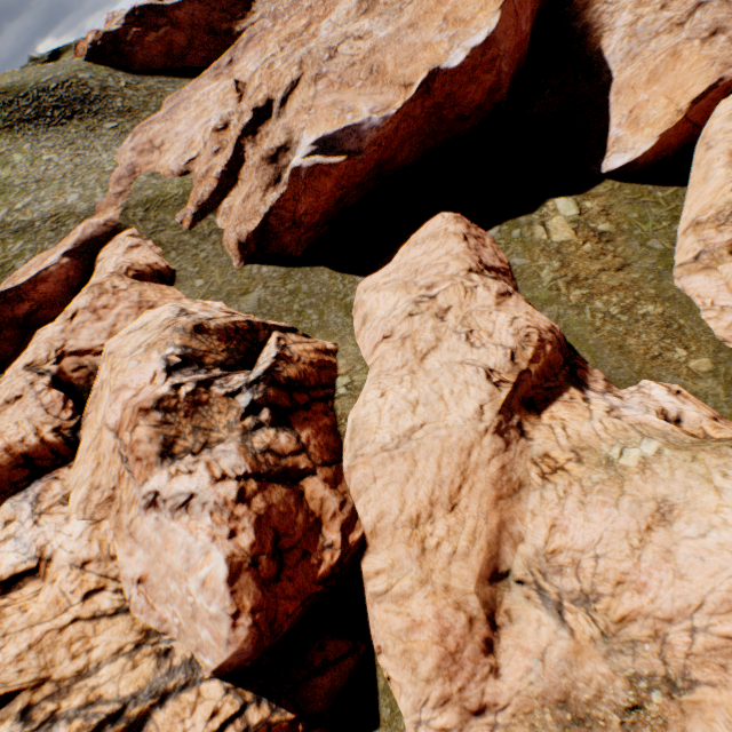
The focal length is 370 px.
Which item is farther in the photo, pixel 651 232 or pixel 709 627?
pixel 651 232

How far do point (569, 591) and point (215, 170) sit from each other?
115ft

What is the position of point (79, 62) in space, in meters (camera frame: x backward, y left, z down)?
(-48.53, 37.99, -40.27)

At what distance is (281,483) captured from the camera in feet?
46.7

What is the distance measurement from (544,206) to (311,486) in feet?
79.5

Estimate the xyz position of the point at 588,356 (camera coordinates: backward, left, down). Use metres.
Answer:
(-18.47, -11.23, -0.49)

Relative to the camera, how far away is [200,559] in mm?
11961

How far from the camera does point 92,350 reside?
21.5m

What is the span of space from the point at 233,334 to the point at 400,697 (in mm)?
15930

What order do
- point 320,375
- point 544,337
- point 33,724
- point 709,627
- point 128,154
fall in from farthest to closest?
1. point 128,154
2. point 320,375
3. point 544,337
4. point 33,724
5. point 709,627

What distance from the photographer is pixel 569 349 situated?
1848 cm

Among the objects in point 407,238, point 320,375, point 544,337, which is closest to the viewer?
point 544,337

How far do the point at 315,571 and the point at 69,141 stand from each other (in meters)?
52.5

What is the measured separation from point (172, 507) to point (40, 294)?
22.1 metres

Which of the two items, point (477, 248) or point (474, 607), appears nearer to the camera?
point (474, 607)

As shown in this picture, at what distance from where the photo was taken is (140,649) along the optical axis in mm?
12602

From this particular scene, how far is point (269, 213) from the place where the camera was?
82.2ft

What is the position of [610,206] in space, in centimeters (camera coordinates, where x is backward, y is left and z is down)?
(-2456, -1639, -1071)

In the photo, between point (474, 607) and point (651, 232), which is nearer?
point (474, 607)

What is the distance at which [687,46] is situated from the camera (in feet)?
78.7

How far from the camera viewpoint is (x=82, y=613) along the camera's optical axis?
13.1m

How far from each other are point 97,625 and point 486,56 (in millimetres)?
36902

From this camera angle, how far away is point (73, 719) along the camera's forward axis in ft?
34.7
